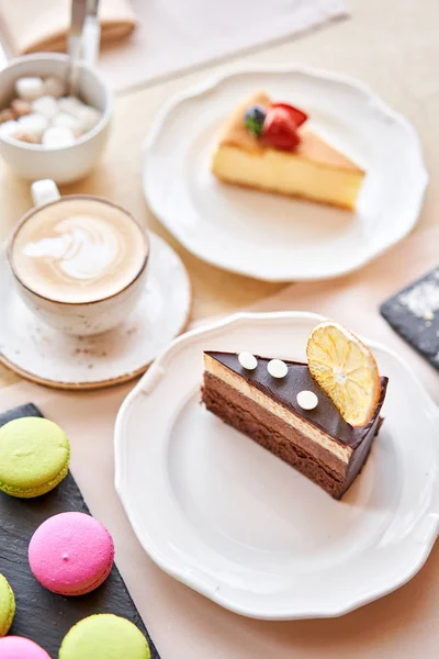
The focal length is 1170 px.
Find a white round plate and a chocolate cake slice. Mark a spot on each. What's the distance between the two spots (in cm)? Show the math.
White round plate: pixel (278, 218), depth ≈ 83.0 cm
Chocolate cake slice: pixel (288, 417), depth ≈ 69.1 cm
Difference across the image ≈ 13.1 cm
Depth difference = 83.0 - 69.1 = 13.9 cm
Straight-line distance = √(difference across the image² + depth difference²) = √(13.1² + 13.9²) = 19.1 cm
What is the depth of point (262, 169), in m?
0.842
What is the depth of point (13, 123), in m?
0.806
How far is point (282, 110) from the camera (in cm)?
82.5
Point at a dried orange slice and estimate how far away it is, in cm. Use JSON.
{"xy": [345, 371], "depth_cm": 66.3}
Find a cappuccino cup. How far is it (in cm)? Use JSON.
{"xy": [78, 260], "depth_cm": 72.1}
